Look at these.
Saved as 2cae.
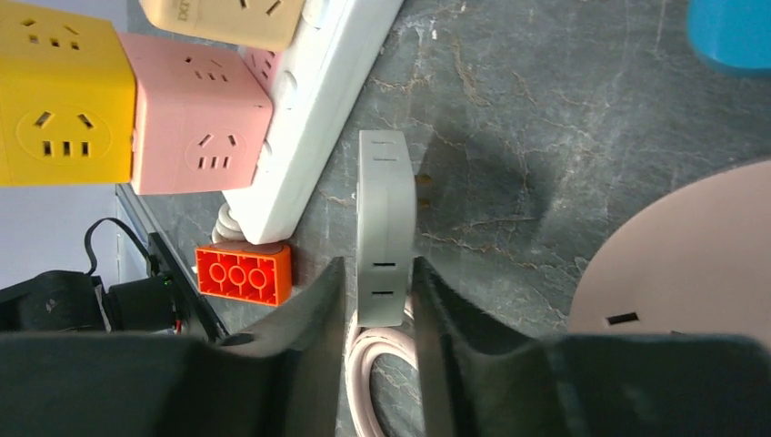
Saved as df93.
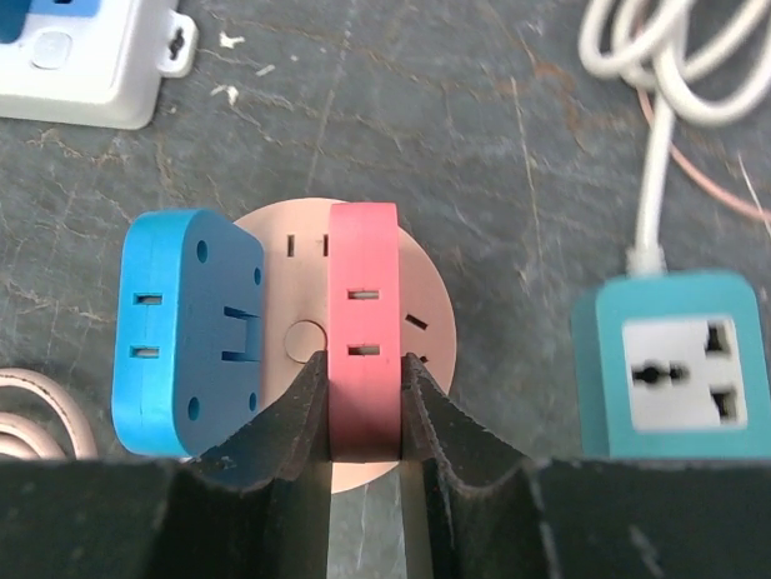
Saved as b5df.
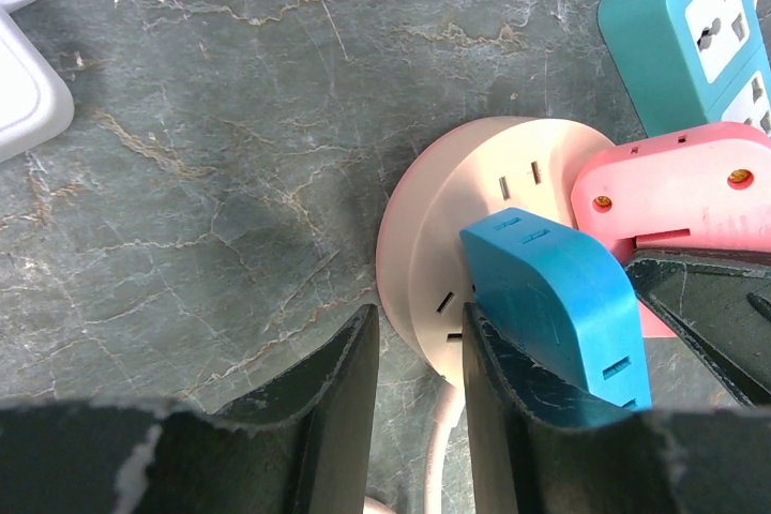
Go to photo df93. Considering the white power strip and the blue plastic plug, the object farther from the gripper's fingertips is the white power strip.
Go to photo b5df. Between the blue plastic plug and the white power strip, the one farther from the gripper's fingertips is the white power strip.
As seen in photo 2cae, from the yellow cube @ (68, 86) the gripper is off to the right.
